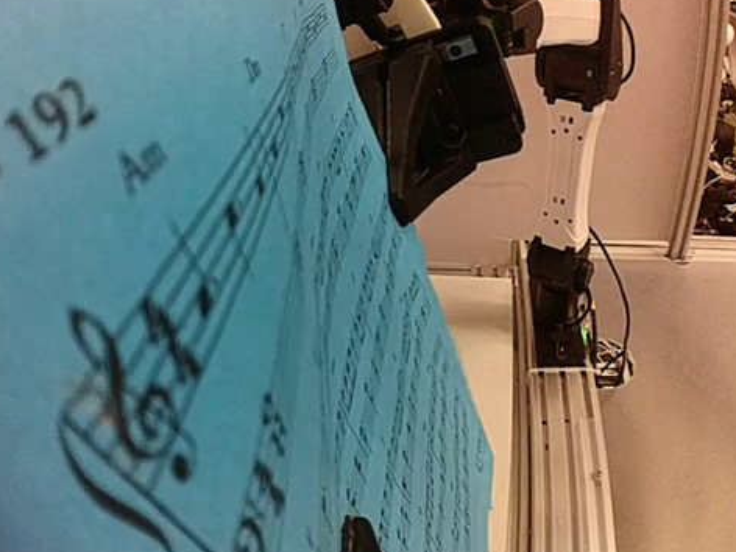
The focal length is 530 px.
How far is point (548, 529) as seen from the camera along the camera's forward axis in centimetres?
50.6

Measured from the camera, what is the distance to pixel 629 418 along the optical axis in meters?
0.609

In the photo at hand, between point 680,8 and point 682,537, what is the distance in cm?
71.2

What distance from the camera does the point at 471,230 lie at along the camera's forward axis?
916 mm

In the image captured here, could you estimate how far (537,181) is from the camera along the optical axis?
2.790 feet

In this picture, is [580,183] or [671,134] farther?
[671,134]

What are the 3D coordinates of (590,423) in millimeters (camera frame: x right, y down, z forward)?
(280, 185, 610)

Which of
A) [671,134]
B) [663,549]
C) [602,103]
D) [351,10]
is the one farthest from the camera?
[671,134]

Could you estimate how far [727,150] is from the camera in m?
2.656

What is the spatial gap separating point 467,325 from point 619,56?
450 mm

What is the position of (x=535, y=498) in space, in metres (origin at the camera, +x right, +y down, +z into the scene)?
(0.190, 0.249, 0.541)

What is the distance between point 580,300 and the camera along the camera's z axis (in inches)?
28.79

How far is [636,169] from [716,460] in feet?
1.591

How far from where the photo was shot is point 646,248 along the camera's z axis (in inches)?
34.38

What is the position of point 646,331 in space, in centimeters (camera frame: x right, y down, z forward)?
(42.1, 8.4, 72.6)

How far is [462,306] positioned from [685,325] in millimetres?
363

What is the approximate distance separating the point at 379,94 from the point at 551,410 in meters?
0.542

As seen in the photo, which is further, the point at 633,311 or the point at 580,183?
the point at 633,311

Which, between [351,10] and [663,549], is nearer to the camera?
[351,10]

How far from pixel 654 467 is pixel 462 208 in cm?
52.2

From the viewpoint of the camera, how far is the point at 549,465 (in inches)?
22.55

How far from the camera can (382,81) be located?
0.220 meters

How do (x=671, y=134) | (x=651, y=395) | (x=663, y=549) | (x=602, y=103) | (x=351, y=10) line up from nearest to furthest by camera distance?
(x=351, y=10), (x=663, y=549), (x=602, y=103), (x=651, y=395), (x=671, y=134)
